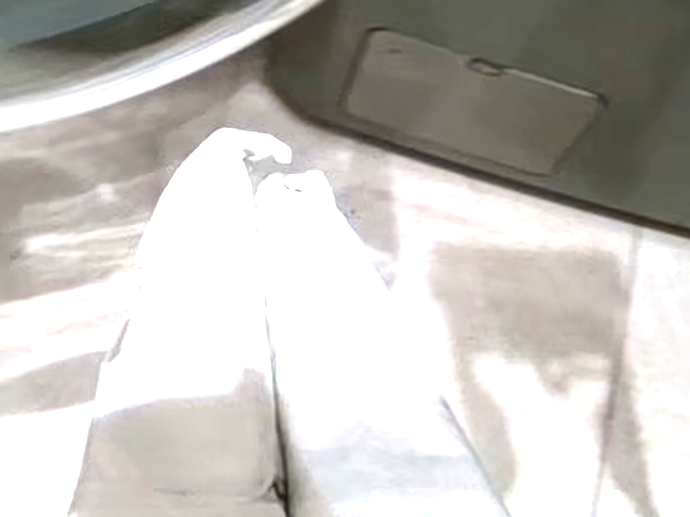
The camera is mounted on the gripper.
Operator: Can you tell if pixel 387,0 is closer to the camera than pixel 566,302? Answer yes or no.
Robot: Yes
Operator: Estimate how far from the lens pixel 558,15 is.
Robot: 26.4 in
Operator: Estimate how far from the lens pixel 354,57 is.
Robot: 29.6 in
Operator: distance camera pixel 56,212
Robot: 30.7 in
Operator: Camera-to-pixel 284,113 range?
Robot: 33.4 in
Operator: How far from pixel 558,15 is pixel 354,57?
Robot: 5.7 in
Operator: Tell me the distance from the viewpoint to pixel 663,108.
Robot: 28.8 in
